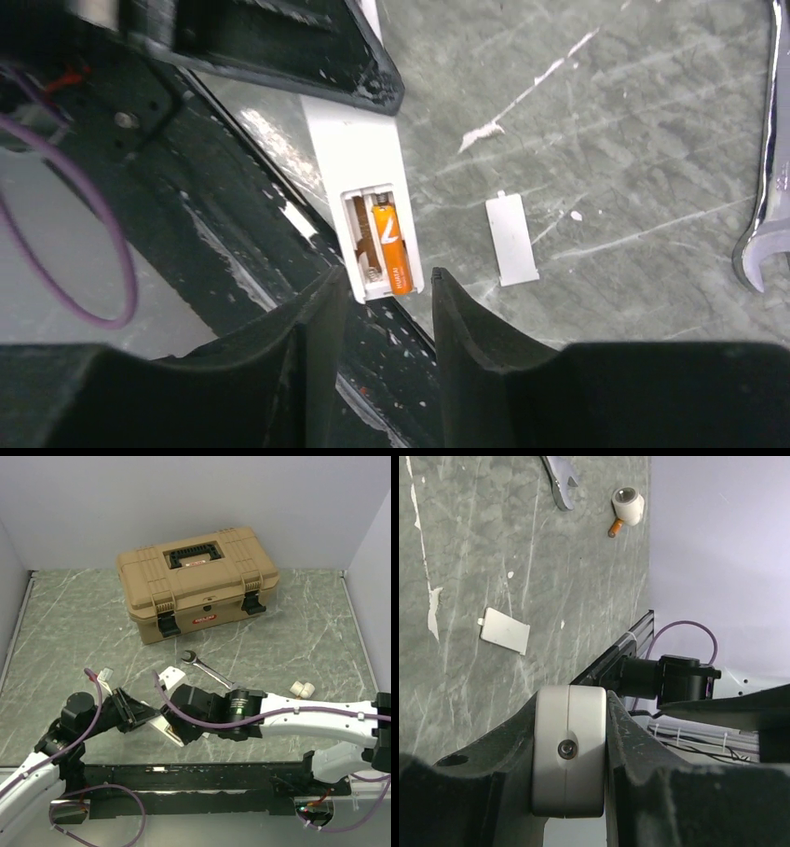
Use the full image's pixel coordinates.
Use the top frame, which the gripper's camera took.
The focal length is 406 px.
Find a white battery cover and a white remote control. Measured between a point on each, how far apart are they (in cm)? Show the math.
White battery cover: pixel (512, 239), depth ~ 27.5 cm
White remote control: pixel (358, 149), depth ~ 16.4 cm
Difference across the image ~ 10.1 cm
Depth difference = 27.5 - 16.4 = 11.1 cm
Straight-line distance = sqrt(difference across the image**2 + depth difference**2) = sqrt(10.1**2 + 11.1**2) = 15.0 cm
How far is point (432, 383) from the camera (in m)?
0.30
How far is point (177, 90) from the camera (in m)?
0.29
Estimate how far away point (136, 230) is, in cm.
30.5
